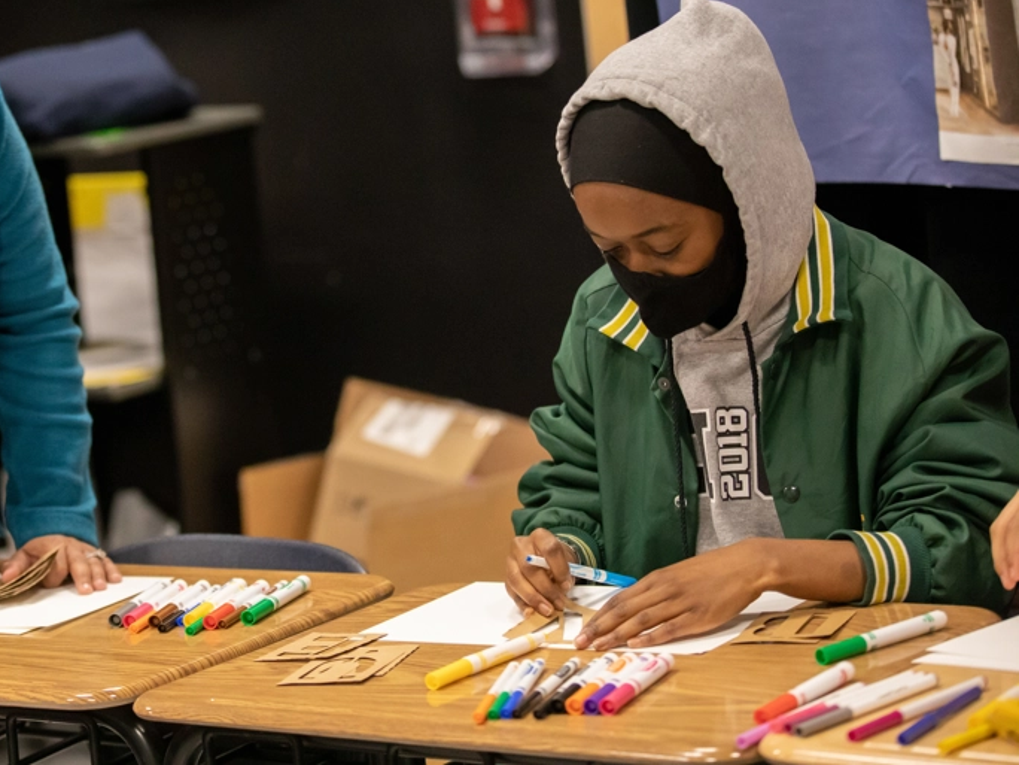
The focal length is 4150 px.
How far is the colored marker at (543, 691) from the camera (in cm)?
323.6
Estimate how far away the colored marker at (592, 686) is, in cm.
321.3
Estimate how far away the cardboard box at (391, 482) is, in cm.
502.4
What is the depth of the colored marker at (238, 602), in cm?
353.4
